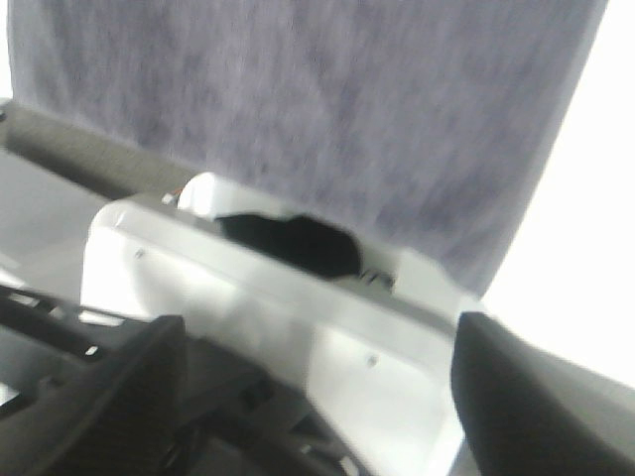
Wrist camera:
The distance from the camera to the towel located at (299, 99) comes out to 0.25 m.
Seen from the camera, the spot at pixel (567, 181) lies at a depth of 0.22 m.
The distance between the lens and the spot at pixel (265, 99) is 0.26 m.
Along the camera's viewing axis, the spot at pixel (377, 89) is 0.23 m out.
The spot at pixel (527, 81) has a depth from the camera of 0.21 m.
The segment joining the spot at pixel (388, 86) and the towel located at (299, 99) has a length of 0.05 m.
